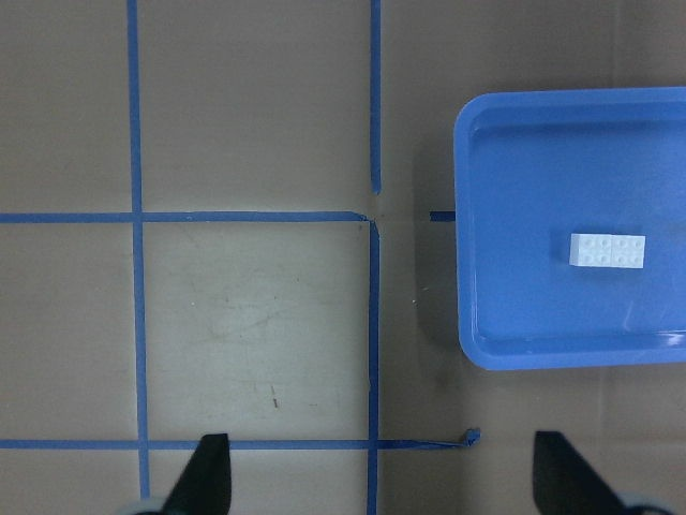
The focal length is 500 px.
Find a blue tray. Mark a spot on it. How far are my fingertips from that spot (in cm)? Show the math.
Where the fingertips would meet: at (384, 437), depth ≈ 16.0 cm
Blue tray: at (553, 165), depth ≈ 50.2 cm
Forward = object depth - fingertip depth = 50.2 - 16.0 = 34.2 cm
Right of the fingertips ≈ 19.7 cm
Down from the fingertips ≈ -15.2 cm
Straight-line distance = √(forward² + right² + down²) = √(34.2² + 19.7² + (-15.2)²) = 42.3 cm
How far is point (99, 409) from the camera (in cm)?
52.2
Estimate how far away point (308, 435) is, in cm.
52.5
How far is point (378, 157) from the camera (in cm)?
50.4
